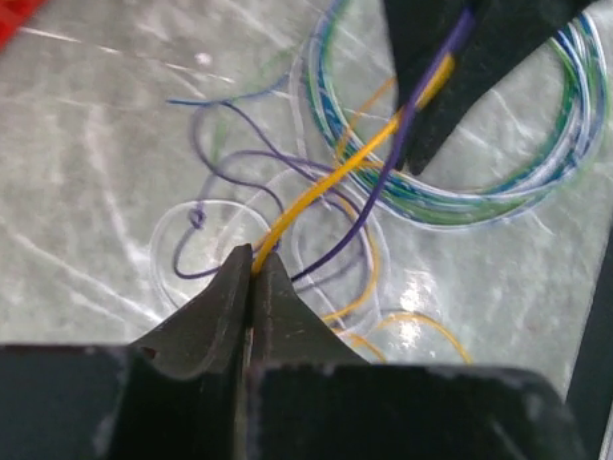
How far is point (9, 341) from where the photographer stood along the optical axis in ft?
0.991

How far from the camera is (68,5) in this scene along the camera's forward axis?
0.295 metres

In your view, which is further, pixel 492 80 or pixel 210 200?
pixel 210 200

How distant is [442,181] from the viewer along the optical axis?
1.004 ft

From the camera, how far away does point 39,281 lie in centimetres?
30.1

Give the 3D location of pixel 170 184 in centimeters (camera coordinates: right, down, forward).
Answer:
(-8.0, -2.7, 30.1)

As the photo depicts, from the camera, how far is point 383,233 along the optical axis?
1.005ft

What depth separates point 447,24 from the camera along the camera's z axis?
103mm

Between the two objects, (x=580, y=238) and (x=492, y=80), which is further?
(x=580, y=238)

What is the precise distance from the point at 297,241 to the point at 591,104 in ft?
0.616

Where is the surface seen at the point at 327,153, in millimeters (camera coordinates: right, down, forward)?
(12, -45, 303)

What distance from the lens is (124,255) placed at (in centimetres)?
30.2

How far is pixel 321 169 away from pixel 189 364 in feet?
0.785

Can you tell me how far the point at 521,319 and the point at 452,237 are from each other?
6.3 cm

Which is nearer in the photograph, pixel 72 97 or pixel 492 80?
pixel 492 80

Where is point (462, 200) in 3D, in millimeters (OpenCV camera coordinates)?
(88, -17, 300)

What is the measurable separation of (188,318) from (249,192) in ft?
0.697

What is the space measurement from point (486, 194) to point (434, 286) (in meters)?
0.060

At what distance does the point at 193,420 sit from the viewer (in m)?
0.049

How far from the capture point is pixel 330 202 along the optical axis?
304mm
